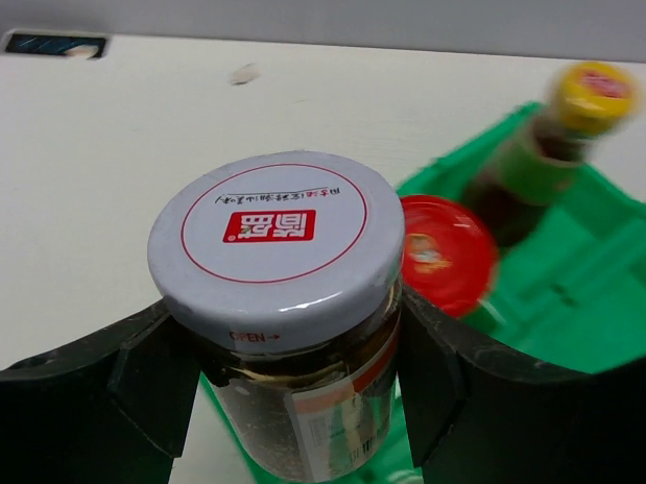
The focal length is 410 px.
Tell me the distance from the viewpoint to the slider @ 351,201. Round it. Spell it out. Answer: not in the image
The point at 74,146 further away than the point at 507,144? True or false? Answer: true
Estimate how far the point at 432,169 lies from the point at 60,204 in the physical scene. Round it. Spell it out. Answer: twelve inches
